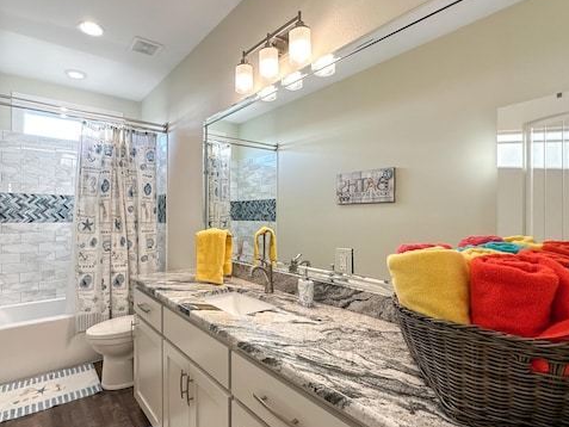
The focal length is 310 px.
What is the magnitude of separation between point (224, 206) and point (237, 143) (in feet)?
1.45

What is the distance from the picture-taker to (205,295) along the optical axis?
62.7 inches

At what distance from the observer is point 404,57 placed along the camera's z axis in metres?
1.22

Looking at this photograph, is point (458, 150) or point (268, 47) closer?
point (458, 150)

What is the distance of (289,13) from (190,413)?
192 centimetres

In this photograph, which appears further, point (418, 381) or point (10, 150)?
point (10, 150)

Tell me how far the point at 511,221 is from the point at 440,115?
0.41 meters

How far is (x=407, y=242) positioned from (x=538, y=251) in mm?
471

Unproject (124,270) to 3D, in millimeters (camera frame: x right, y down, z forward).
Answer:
(-1407, 497, 2554)

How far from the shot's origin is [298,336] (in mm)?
1018

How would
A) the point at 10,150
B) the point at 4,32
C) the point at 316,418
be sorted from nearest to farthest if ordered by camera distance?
the point at 316,418 → the point at 4,32 → the point at 10,150

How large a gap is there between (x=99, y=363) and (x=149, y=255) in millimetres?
976

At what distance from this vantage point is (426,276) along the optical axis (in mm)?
689

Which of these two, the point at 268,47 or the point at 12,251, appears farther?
the point at 12,251

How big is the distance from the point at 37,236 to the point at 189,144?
185 centimetres

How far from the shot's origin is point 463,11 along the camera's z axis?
3.49 ft

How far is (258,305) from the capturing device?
1.53 metres

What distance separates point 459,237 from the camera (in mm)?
1097

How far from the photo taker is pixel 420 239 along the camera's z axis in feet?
3.93

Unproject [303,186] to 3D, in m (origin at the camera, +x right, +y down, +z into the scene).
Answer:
(0.09, -0.14, 1.63)

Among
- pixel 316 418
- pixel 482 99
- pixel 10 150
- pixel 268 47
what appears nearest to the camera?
pixel 316 418

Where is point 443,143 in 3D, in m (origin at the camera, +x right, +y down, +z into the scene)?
(0.53, -0.24, 1.15)

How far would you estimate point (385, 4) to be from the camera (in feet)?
3.93
